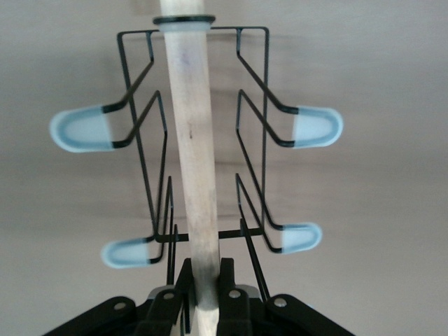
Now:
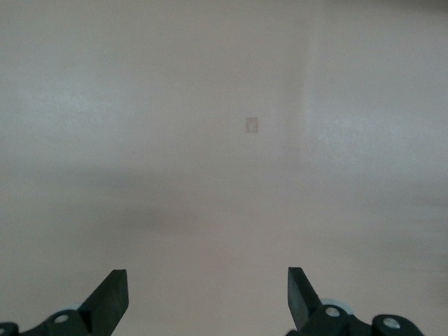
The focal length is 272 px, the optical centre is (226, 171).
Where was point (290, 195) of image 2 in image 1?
[230, 124]
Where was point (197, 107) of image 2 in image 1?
out of view
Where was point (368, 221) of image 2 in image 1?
[354, 155]
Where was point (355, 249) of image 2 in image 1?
[331, 195]
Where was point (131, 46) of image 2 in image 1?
out of view
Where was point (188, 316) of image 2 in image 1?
[116, 283]
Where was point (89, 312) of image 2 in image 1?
on the gripper
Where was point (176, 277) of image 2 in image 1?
[86, 245]
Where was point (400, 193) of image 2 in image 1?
[411, 108]
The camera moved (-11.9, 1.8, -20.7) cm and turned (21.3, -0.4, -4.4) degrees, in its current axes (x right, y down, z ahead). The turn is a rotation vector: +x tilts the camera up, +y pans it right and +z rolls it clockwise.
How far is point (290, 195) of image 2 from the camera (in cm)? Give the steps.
In image 1: (230, 124)
Lens distortion: small
With the camera's turn undone = (230, 124) rotated by (-21.3, 0.4, 4.4) degrees = (232, 227)
Disparity in x = 232 − 290 = -58 px
Pixels from centre = 232 − 226 = 6 px
Depth = (focal length × move right − pixels from centre × move ahead) / disparity = (272 × (-11.9) − 6 × (-20.7)) / (-58) = (-3236.8 − (-124.2)) / (-58) = -3112.6 / (-58) = 53.7 cm
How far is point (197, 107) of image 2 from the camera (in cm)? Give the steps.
In image 1: out of view, so can't triangulate
Estimated depth ≈ 52.0 cm
